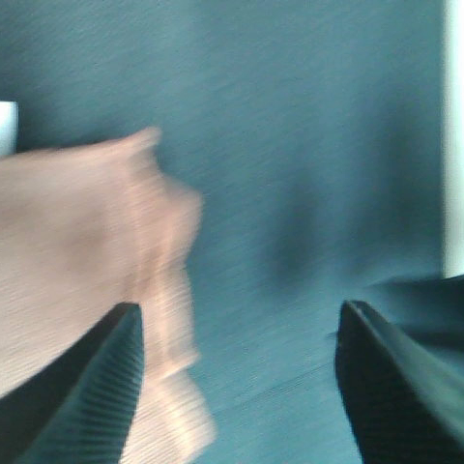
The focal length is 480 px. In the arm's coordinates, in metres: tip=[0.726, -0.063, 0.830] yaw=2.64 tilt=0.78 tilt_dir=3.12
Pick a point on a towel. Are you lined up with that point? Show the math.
Towel: at (39, 271)
Going straight down, the gripper lands at: (76, 281)
Offset right in the image: about -0.015 m
Offset up in the image: about 0.006 m
Image right, in the arm's axes = (cos(yaw), sin(yaw)) = (cos(2.64), sin(2.64)) = (-0.877, 0.481)
Image up, in the arm's axes = (-sin(yaw), cos(yaw)) = (-0.481, -0.877)
Move = offset right * image right + offset up * image up = -0.015 * (-0.877, 0.481) + 0.006 * (-0.481, -0.877) = (0.010, -0.012) m
Goal = tip + move = (0.726, -0.063) + (0.010, -0.012) = (0.736, -0.075) m
Length of the move = sqrt(0.010^2 + (-0.012)^2) = 0.016 m
Lined up (within 0.02 m)? 0.016 < 0.02, so yes
